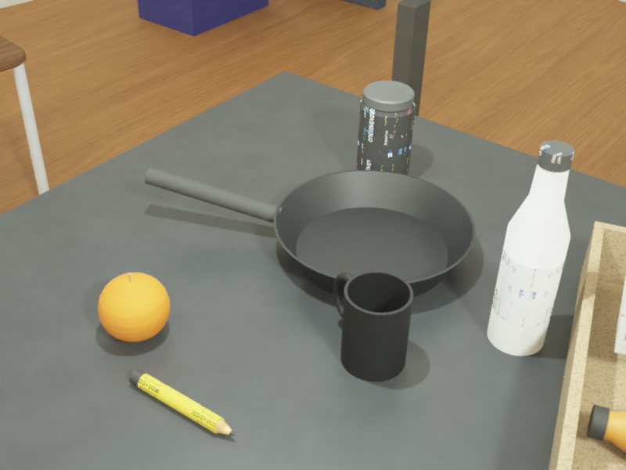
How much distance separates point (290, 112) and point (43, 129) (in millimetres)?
1536

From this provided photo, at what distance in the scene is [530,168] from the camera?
1.158m

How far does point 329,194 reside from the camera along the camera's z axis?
1.046 metres

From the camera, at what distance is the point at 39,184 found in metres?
2.124

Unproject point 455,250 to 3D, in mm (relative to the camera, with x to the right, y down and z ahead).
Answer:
(170, 18, 965)

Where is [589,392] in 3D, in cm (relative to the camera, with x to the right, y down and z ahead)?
(27.5, 15.6, 79.8)

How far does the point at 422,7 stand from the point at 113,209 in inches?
55.09

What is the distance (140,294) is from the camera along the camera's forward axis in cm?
81.2

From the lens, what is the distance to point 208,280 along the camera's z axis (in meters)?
0.935

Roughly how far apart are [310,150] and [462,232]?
0.311 m

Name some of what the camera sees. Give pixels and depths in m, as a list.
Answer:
- jar (386, 127): 1.031 m
- mug (372, 332): 0.770 m

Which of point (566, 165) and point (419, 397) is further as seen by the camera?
point (419, 397)

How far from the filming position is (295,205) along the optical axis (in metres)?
1.010

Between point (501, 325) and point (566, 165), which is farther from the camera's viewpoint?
point (501, 325)

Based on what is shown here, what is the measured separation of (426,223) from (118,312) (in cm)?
41.8

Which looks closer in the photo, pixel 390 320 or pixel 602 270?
pixel 390 320

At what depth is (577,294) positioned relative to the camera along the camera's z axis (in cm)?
91.6

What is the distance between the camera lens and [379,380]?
31.76 inches
